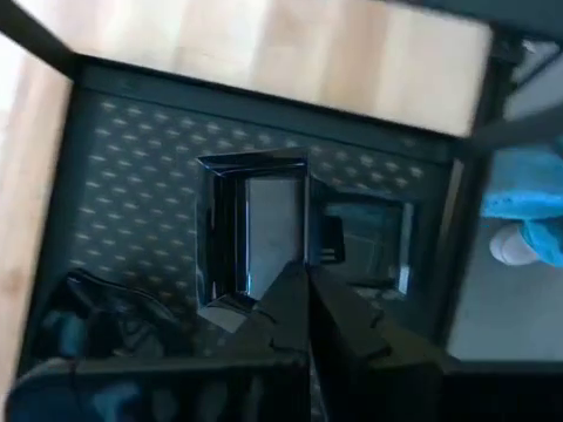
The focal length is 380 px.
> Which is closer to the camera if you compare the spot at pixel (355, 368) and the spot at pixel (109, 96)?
the spot at pixel (355, 368)
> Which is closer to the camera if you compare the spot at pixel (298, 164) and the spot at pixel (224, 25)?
the spot at pixel (298, 164)
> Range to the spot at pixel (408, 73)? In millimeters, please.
237 mm
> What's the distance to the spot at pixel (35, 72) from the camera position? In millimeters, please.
222 mm
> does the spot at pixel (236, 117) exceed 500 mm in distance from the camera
no
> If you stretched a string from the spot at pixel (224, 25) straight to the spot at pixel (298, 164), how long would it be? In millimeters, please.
144 mm
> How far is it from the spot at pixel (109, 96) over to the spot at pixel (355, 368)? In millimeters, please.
218 mm
